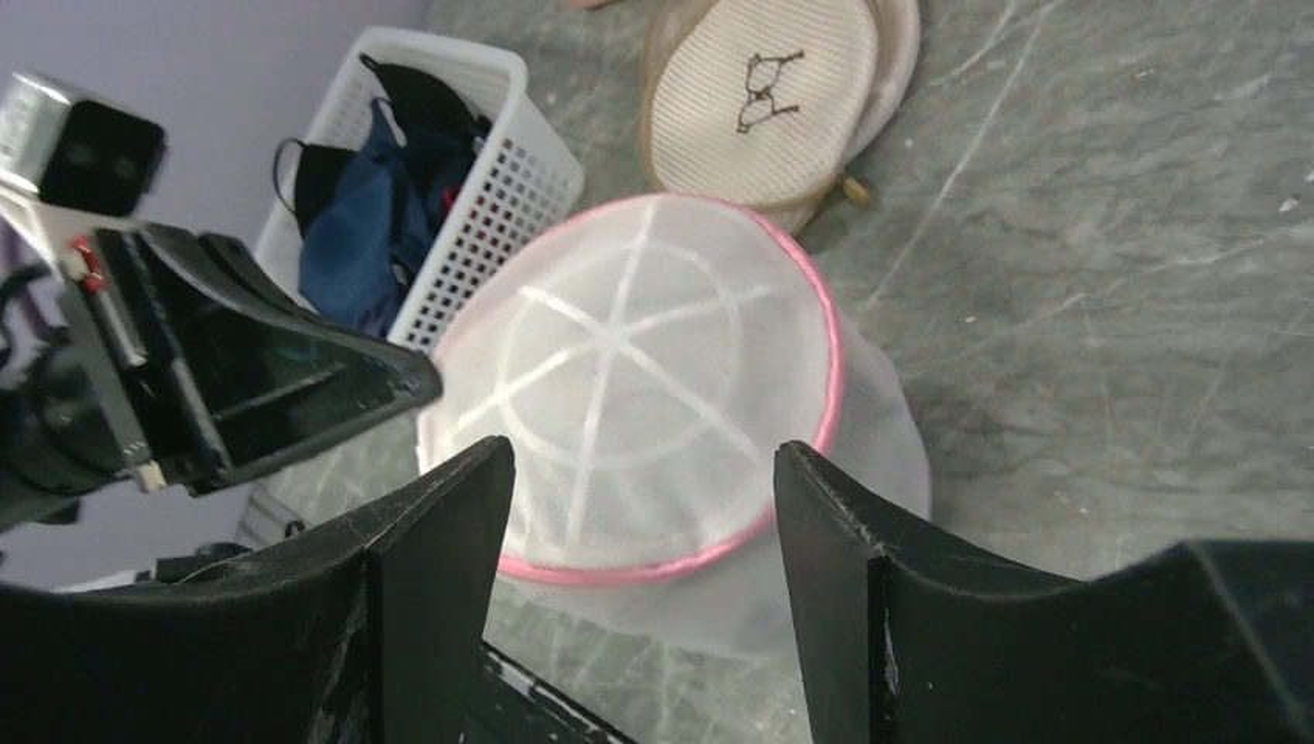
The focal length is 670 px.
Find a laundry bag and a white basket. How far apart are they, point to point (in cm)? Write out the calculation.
Laundry bag: pixel (654, 349), depth ≈ 23.3 cm
White basket: pixel (522, 186), depth ≈ 46.5 cm
Gap in the image plane ≈ 15.3 cm
Depth gap = 46.5 − 23.3 = 23.2 cm
Distance = √(gap in the image plane² + depth gap²) = √(15.3² + 23.2²) = 27.8 cm
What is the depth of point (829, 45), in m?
0.37
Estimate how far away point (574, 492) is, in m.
0.22
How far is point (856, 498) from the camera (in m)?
0.10
